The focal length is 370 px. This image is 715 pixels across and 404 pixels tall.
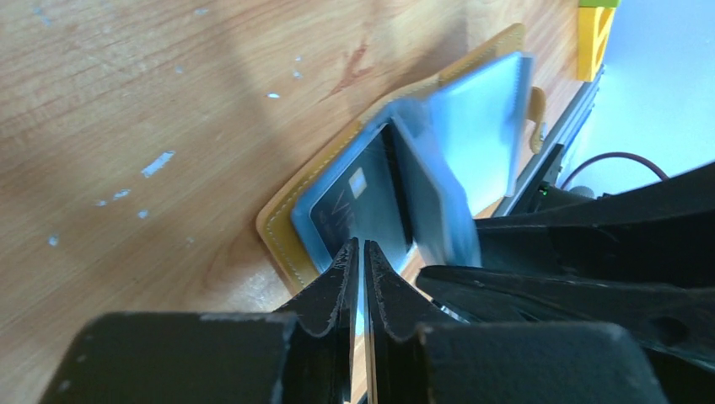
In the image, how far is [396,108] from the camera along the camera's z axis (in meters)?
0.150

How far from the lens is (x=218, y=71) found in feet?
0.307

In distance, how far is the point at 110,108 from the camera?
78 mm

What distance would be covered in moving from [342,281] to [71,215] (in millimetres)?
64

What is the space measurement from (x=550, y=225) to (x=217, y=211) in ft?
0.382

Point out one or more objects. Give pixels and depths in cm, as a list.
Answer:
- dark credit card (358, 198): 14.7 cm
- holder (287, 223): 12.5 cm

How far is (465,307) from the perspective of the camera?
5.56 inches

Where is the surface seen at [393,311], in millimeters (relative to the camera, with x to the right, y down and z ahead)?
(6, 23, 79)

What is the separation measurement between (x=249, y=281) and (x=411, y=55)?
0.114 meters

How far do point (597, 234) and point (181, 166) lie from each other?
5.39 inches

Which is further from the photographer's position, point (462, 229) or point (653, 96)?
point (653, 96)

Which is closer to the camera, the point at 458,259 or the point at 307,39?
the point at 307,39

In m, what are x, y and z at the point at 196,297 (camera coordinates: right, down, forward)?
(-0.052, 0.028, 0.112)

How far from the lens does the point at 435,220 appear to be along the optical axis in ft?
0.467

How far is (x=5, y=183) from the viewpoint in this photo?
0.069 m

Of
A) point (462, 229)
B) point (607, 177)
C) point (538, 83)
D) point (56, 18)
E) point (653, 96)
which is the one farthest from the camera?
point (607, 177)

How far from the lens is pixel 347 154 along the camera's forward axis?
0.448 ft

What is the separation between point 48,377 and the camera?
0.086 m
